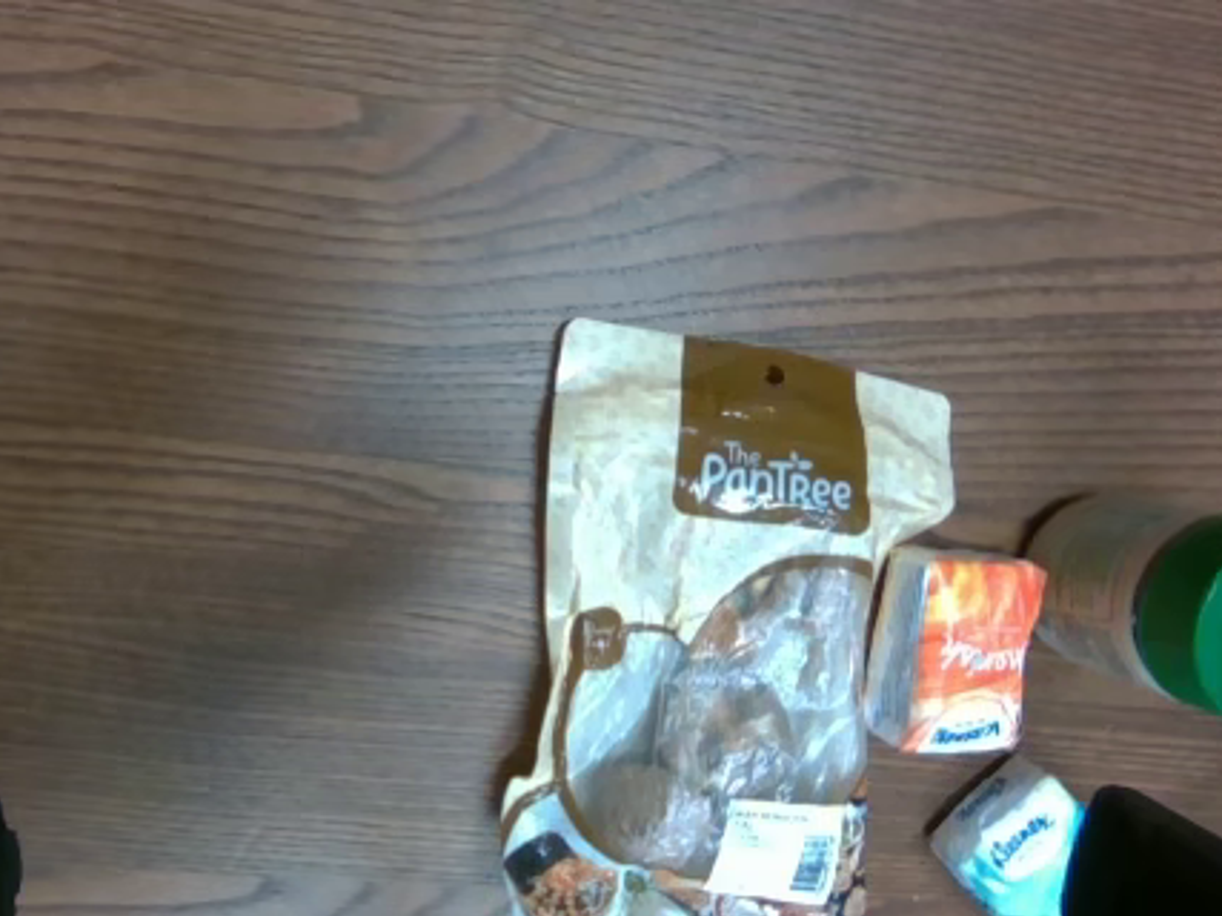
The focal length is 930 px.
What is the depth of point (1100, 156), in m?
0.348
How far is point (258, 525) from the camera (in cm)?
33.0
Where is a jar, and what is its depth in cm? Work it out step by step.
Location: (1217, 605)
Edges: (1181, 701), (1219, 515)
Size in the image = √((1219 - 1181)² + (701 - 515)²) = 190 px
Actual size ≈ 6.2 cm
Depth = focal length · actual size / size in the image = 930 · 6.2 / 190 = 30.3 cm
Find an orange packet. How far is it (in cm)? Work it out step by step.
Location: (963, 599)
Edges: (935, 750), (968, 552)
Size in the image = √((968 - 935)² + (750 - 552)²) = 201 px
Actual size ≈ 7.4 cm
Depth = focal length · actual size / size in the image = 930 · 7.4 / 201 = 34.2 cm
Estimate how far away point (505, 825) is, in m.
0.339
